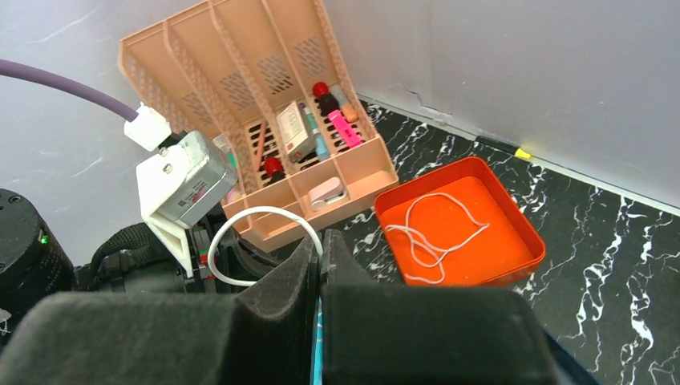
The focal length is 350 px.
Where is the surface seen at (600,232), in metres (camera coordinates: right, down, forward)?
(0.369, 0.051, 0.488)

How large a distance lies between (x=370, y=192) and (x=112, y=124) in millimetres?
483

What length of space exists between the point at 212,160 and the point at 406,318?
16.4 centimetres

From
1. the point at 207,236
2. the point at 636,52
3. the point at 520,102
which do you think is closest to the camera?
the point at 207,236

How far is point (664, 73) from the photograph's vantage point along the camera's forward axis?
38.2 centimetres

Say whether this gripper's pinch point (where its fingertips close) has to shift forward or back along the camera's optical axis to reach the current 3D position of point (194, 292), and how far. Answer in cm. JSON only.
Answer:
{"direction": "forward", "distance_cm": 5.7}

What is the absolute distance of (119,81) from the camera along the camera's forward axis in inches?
23.79

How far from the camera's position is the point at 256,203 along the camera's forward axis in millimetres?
575

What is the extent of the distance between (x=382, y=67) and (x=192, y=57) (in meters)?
0.346

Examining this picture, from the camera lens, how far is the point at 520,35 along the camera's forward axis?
45.1cm

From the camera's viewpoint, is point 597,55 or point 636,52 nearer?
point 636,52

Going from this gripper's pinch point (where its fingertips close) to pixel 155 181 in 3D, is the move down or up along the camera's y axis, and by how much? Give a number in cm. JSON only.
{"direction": "up", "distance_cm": 2.5}

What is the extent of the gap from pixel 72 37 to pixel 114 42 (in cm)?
5.7

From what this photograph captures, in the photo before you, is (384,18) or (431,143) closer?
(384,18)

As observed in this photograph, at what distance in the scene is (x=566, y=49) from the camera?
1.400ft

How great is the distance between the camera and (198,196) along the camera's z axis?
18.0cm

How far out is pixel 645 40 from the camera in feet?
1.211

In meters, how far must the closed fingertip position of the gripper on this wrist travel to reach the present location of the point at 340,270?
0.055

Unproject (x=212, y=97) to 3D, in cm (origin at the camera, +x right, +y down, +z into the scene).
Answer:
(-23.7, -18.3, 64.3)

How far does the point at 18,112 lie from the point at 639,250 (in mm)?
915

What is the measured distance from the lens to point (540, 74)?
475 millimetres

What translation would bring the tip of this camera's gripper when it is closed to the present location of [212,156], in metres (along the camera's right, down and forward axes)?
(-0.059, -0.038, 0.032)

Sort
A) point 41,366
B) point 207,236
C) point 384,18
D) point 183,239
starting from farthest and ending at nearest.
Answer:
point 384,18 → point 207,236 → point 183,239 → point 41,366

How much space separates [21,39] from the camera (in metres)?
0.487

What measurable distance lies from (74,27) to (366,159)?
1.626 ft

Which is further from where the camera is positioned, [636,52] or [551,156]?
[551,156]

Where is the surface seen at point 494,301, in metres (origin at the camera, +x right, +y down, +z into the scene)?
(0.015, 0.010, 0.033)
